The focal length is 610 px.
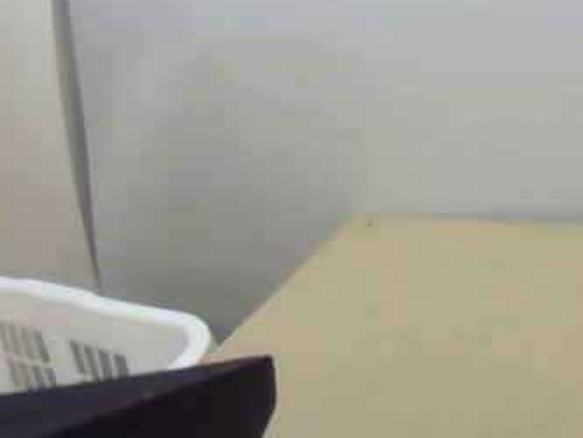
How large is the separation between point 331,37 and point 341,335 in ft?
1.091

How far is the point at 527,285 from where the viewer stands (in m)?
0.359

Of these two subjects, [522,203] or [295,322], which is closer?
[295,322]

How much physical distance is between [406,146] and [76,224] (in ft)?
1.574

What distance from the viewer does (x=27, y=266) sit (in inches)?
35.22

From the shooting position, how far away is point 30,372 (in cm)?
57.3

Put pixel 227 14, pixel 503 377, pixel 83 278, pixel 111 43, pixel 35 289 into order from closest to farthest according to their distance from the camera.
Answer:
pixel 503 377
pixel 35 289
pixel 227 14
pixel 111 43
pixel 83 278

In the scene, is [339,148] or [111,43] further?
[111,43]

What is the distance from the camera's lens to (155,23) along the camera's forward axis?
0.645 meters

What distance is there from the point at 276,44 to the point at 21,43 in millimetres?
395

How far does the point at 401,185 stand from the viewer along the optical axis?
59.1 centimetres

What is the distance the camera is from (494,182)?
1.810 feet

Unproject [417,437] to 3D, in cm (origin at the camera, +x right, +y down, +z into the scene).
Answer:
(5.2, 9.7, 25.3)

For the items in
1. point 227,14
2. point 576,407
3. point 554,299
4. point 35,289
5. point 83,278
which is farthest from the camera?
point 83,278

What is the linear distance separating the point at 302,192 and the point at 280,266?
9.5cm

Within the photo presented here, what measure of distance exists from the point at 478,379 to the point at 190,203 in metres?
0.482

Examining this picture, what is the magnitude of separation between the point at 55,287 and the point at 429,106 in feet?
1.268

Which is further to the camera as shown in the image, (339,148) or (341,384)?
(339,148)

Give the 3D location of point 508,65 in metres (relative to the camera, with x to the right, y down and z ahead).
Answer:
(0.193, -0.141, 0.513)

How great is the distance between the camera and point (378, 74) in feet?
1.850

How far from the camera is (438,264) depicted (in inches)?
15.99

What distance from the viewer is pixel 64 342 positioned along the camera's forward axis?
526mm

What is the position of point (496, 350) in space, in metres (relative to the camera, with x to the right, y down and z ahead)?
(0.106, 0.070, 0.301)
